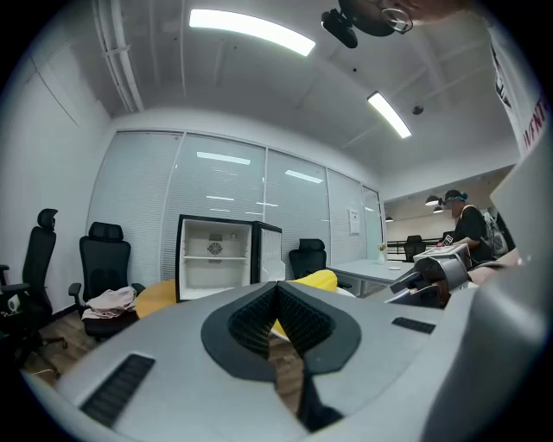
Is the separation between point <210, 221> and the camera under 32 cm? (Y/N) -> N
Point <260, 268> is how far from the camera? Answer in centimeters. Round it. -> around 68 cm
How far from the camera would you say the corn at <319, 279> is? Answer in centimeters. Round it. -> around 19 cm
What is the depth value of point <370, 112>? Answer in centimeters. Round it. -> around 202 cm
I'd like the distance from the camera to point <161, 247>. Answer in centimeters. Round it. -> around 99 cm
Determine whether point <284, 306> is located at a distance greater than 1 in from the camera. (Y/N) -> Y
